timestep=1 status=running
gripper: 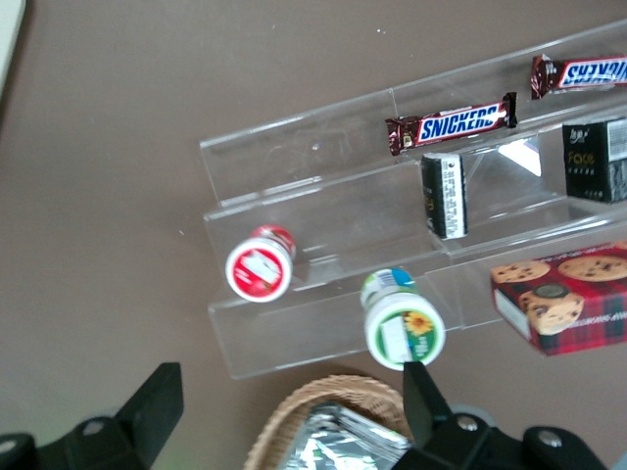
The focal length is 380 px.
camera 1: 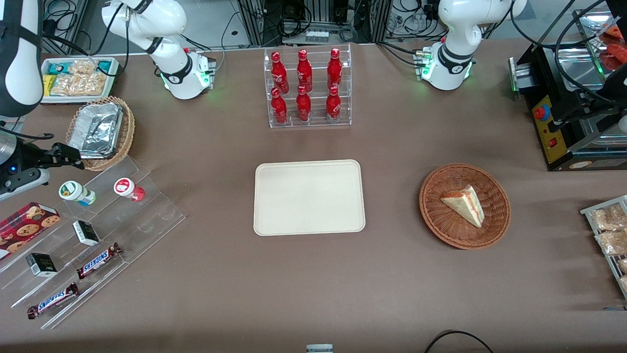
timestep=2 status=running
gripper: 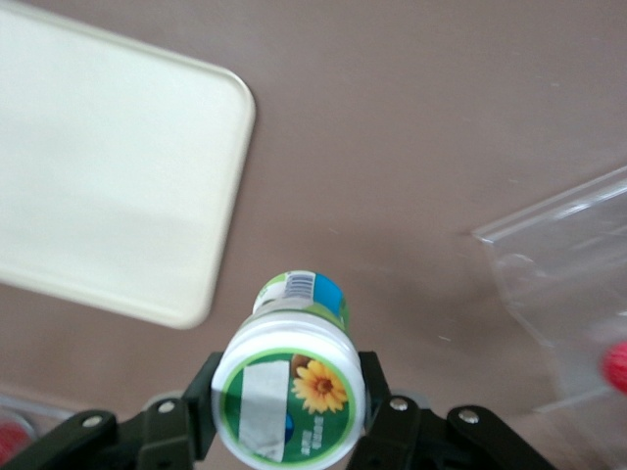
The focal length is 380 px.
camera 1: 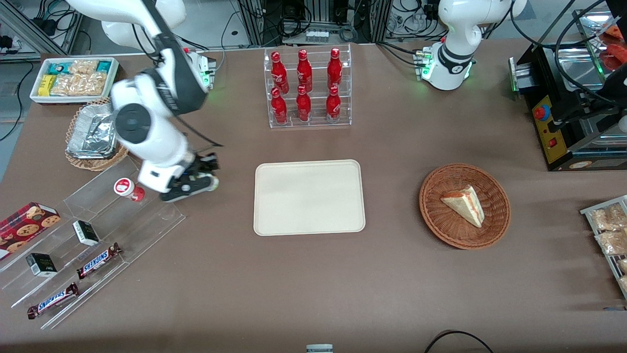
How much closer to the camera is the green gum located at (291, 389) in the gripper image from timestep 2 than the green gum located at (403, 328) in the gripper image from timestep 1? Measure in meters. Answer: 0.138 metres
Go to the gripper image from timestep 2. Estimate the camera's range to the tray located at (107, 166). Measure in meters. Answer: 0.374 metres
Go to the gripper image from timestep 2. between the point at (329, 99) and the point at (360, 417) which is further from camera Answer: the point at (329, 99)
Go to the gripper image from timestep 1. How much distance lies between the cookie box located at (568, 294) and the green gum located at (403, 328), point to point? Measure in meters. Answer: 0.121 metres
